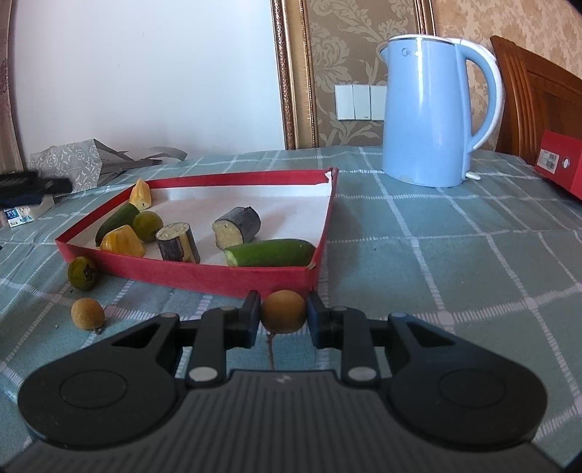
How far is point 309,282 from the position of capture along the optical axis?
176 millimetres

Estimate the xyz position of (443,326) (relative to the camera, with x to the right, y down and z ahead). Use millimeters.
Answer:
(110, 66, 154)

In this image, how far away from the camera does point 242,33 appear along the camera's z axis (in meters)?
0.599

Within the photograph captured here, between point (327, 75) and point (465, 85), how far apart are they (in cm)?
36.4

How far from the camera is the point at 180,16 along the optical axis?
1.877 feet

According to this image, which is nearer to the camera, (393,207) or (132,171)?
(393,207)

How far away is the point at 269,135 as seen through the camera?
741 mm

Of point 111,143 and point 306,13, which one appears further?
point 111,143

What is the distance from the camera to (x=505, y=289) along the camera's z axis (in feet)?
0.549

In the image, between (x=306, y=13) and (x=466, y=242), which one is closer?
(x=466, y=242)

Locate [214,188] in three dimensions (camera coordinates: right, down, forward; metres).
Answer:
(-0.097, -0.059, 0.372)

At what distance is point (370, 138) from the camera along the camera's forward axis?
0.639 m

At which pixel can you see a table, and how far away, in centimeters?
[455, 237], 24.2 centimeters

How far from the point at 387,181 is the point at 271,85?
1.540 feet

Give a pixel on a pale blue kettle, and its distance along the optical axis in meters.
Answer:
(433, 113), 0.322 meters

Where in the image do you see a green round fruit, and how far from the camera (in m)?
[147,226], 0.272 m

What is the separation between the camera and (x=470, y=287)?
7.05 inches

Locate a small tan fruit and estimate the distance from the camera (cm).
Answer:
[87,314], 16.6 cm

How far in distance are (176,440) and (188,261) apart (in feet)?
0.687

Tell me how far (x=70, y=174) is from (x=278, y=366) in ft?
2.193

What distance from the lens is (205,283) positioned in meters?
0.196

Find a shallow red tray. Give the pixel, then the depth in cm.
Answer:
[226, 278], 18.5 cm
